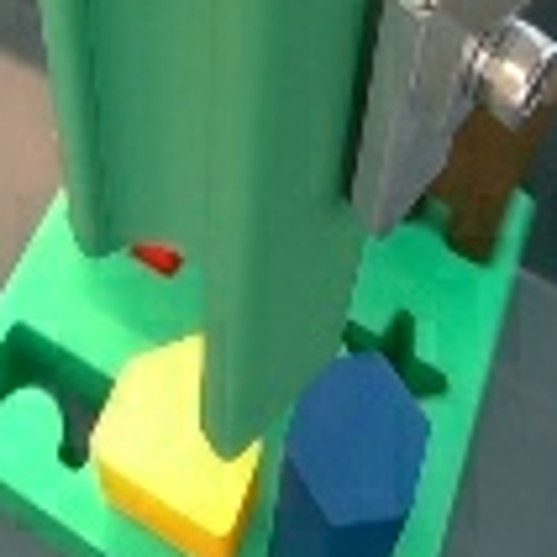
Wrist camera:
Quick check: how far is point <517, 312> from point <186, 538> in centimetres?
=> Looks like 23.6 centimetres.
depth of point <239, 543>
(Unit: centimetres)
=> Somewhere near 35.7 centimetres.
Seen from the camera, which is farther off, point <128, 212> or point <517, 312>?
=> I think point <517, 312>.
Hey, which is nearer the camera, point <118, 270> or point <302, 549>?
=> Point <302, 549> is the nearer one.
